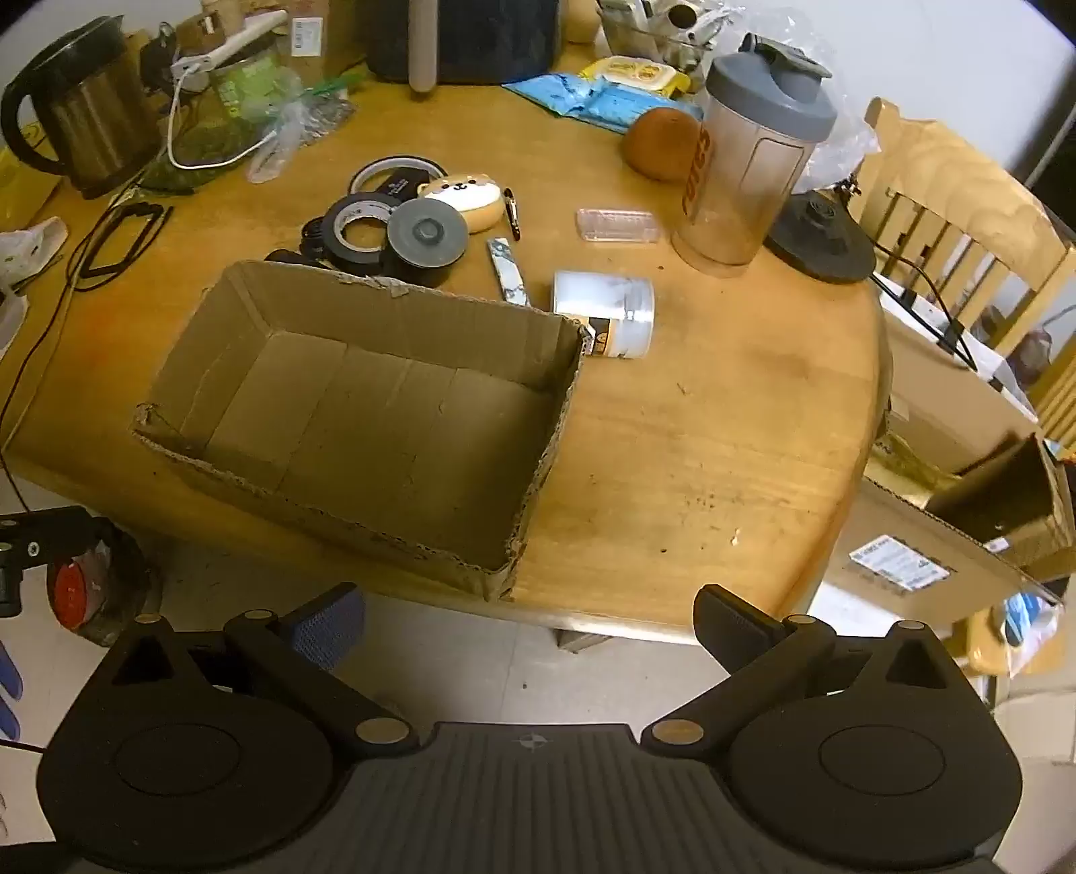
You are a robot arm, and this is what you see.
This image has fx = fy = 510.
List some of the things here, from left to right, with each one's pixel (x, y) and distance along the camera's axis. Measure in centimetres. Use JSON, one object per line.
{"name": "black tape roll", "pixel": [346, 256], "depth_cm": 33.1}
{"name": "open cardboard box", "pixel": [417, 429], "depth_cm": 30.1}
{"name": "clear plastic case", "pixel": [593, 225], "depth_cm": 38.4}
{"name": "blue wipes package", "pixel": [601, 103], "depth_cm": 44.3}
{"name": "yellow wipes package", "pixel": [649, 76], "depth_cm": 46.3}
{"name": "brown round fruit", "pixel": [660, 145], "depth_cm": 38.7}
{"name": "shaker bottle", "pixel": [767, 111], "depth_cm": 22.6}
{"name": "open cardboard box", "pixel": [891, 553], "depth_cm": 47.2}

